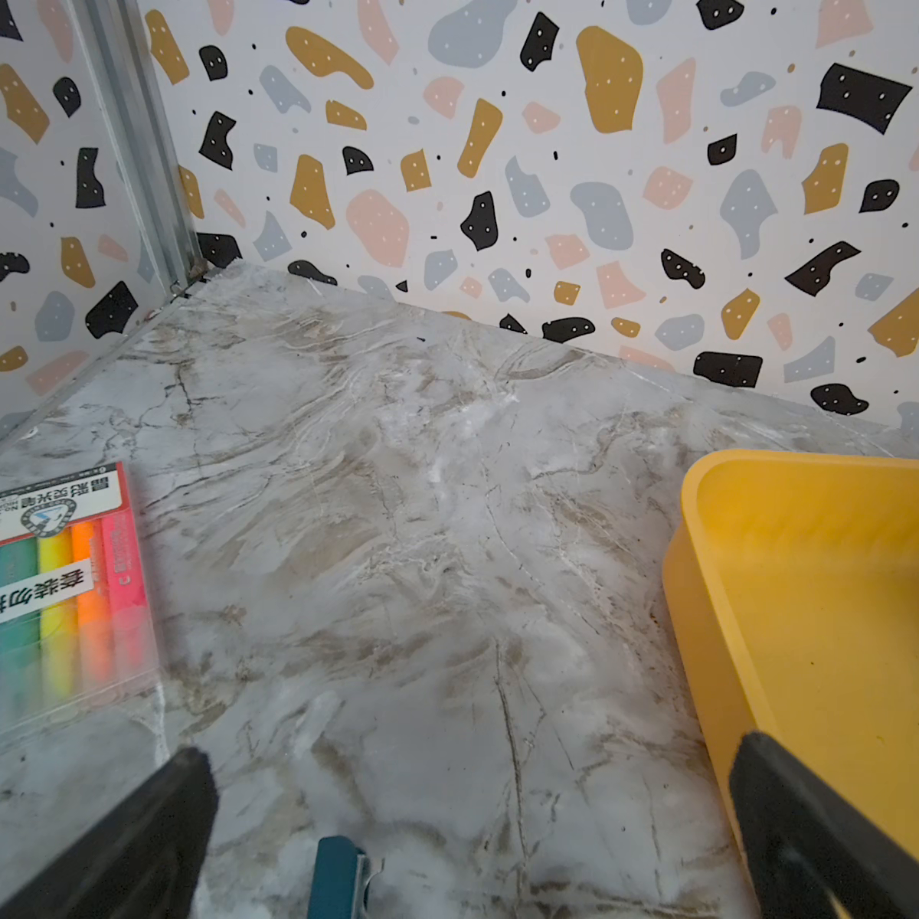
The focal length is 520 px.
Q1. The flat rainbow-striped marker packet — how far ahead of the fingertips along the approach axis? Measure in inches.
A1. 5.3 inches

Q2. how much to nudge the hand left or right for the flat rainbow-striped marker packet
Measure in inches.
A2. 8.1 inches to the left

